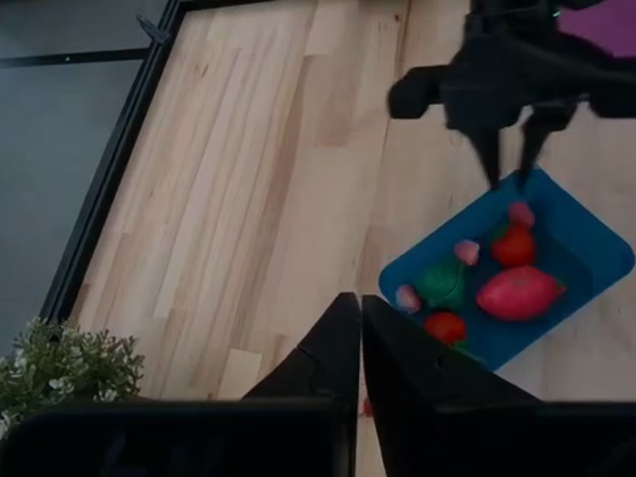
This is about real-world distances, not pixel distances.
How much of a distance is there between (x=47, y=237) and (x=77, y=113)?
727 mm

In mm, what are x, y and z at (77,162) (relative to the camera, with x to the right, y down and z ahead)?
(-1221, -386, 2172)

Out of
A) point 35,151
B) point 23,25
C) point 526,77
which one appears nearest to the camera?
point 526,77

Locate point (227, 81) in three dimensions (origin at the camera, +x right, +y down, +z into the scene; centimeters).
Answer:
(-14.0, -24.2, 66.4)

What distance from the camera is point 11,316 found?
192.8 centimetres

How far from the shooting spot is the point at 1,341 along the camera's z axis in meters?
1.888

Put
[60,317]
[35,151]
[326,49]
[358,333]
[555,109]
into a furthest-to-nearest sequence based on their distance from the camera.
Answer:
[35,151] → [326,49] → [60,317] → [555,109] → [358,333]

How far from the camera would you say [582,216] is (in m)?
0.382

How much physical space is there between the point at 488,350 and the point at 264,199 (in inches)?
12.47

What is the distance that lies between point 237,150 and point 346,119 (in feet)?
0.516

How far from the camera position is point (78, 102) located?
2344 mm

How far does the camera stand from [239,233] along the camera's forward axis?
54.5 cm

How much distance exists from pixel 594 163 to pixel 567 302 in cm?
15.5

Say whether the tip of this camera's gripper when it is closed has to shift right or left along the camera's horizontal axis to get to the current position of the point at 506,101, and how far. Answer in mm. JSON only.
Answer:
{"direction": "right", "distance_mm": 110}

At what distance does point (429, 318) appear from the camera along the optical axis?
0.412m

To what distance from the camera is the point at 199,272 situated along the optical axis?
541 millimetres

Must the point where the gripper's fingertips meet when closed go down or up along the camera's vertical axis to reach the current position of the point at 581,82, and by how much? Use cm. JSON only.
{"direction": "up", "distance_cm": 11.8}

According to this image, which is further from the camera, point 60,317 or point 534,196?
point 60,317

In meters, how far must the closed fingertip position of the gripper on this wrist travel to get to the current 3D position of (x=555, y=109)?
0.262

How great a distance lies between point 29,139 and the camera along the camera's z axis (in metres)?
2.354

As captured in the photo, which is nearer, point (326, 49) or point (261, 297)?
point (261, 297)

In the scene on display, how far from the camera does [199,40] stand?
723 millimetres

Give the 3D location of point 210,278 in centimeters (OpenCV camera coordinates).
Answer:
(-13.4, 5.0, 53.2)

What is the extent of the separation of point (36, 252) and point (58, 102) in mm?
916

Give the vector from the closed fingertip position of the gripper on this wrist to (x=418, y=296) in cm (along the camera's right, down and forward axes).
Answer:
(8.8, 3.7, 31.3)

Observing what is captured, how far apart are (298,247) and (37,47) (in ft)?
9.914

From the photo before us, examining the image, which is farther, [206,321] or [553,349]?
[206,321]
